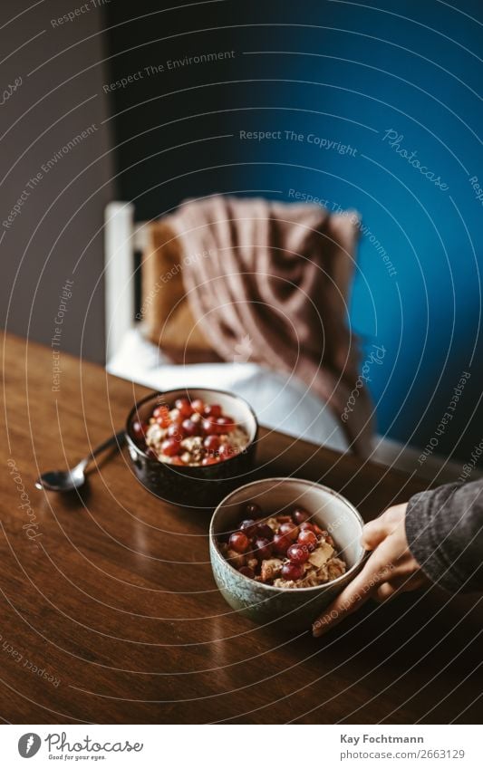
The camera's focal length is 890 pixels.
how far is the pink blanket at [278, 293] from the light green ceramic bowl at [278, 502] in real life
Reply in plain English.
About 2.6 feet.
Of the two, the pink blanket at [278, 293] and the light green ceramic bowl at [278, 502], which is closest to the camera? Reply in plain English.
The light green ceramic bowl sits closer.
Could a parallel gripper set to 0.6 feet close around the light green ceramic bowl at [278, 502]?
Yes.
